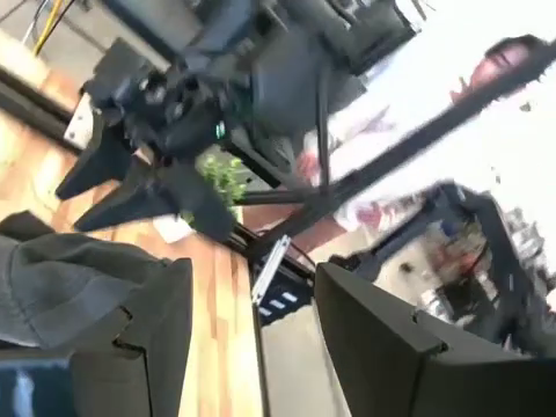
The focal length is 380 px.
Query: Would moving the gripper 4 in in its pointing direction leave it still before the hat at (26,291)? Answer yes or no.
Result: yes
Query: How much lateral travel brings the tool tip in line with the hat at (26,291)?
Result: left by 0.170 m
